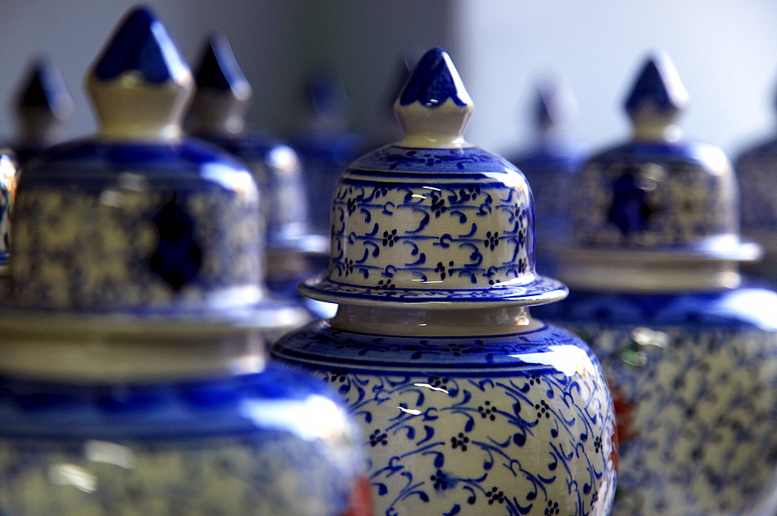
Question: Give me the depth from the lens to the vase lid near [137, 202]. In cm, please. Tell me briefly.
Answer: 59.7 cm or so.

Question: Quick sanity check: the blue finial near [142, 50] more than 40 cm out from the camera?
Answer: yes

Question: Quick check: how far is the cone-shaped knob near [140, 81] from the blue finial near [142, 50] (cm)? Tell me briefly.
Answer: They're about 1.3 cm apart.

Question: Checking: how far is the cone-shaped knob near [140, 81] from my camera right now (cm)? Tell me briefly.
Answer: Somewhere near 61.2 cm.

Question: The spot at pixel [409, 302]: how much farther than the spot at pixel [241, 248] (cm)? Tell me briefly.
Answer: Approximately 9.3 cm.

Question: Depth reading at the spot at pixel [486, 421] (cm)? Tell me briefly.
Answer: Close to 69.7 cm.

